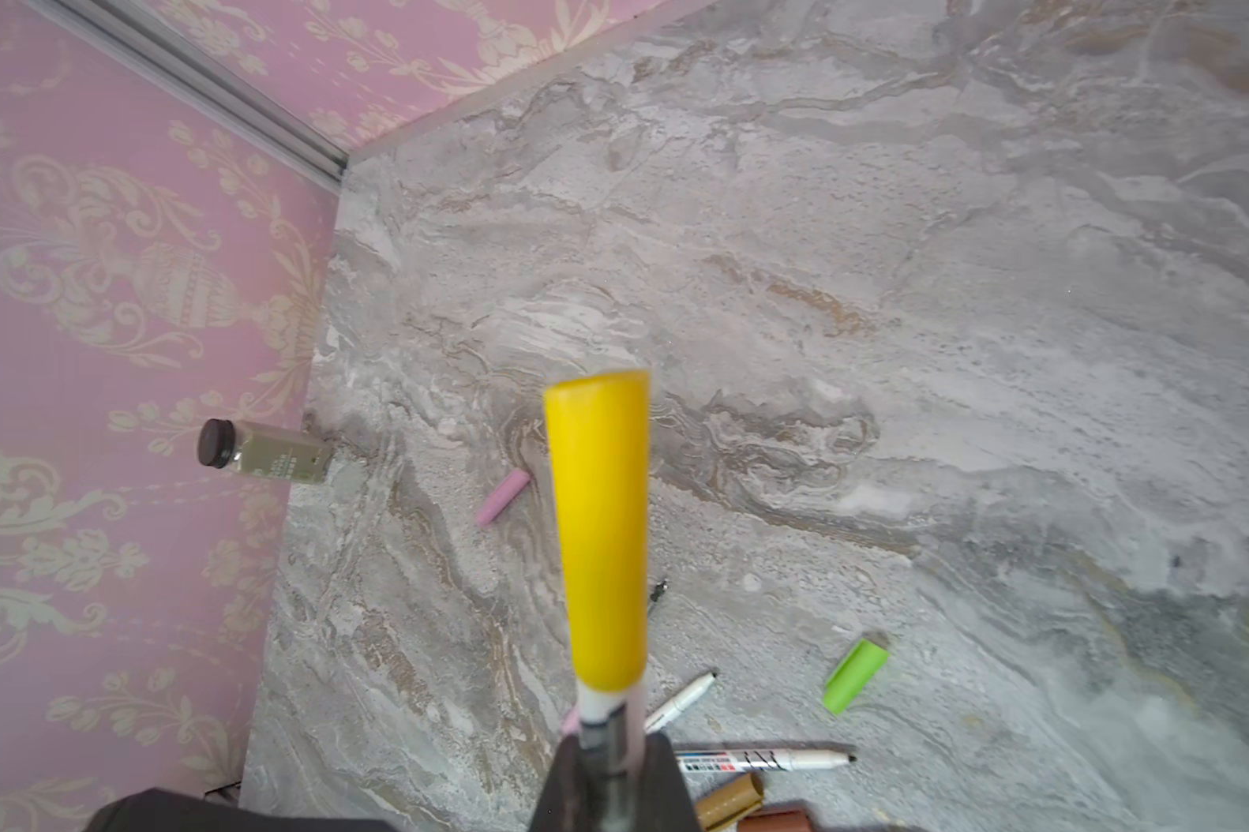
Find the true width of the yellow cap seen at (x=596, y=409). [cm]
1.2 cm
how long the yellow cap seen at (x=596, y=409) is? [cm]
4.2 cm
What is the distance between the camera and the yellow cap seen at (x=596, y=409)? [cm]
6.2 cm
